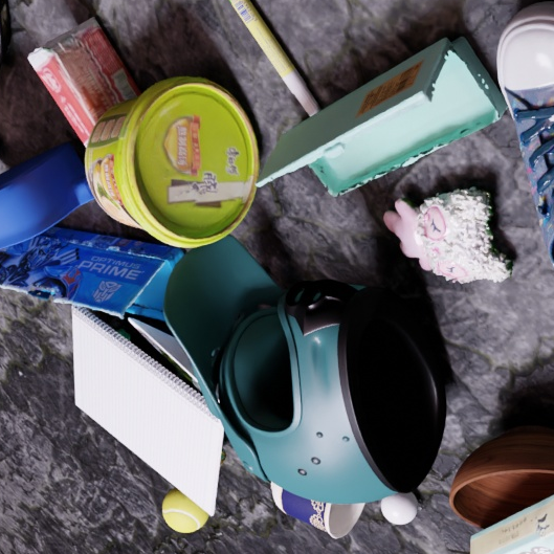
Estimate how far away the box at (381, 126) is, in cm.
74.0
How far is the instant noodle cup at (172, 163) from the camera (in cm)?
85.4
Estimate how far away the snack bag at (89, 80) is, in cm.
89.0
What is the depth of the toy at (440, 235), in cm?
79.5
